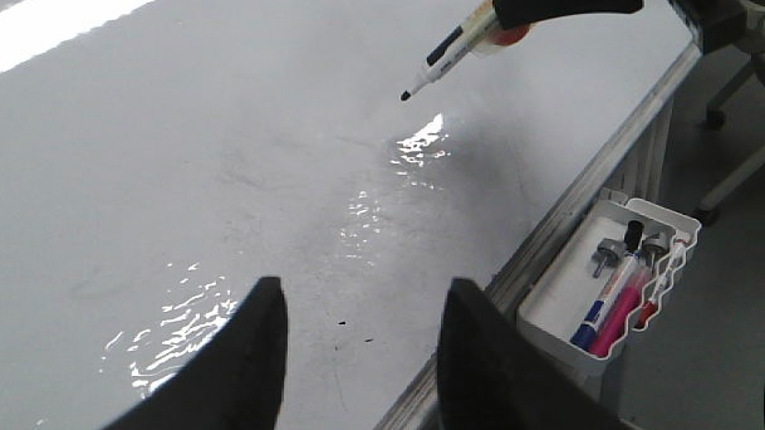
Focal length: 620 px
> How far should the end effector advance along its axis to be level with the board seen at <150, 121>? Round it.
0.22 m
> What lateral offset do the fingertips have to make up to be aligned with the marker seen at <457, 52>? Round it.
0.06 m to the right
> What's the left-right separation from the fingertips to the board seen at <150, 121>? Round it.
0.11 m to the left
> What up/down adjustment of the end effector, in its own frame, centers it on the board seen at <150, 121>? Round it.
0.03 m down
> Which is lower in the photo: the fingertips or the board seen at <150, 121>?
the fingertips
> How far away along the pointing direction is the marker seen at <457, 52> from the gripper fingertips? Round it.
0.26 m
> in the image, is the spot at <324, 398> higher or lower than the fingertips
lower
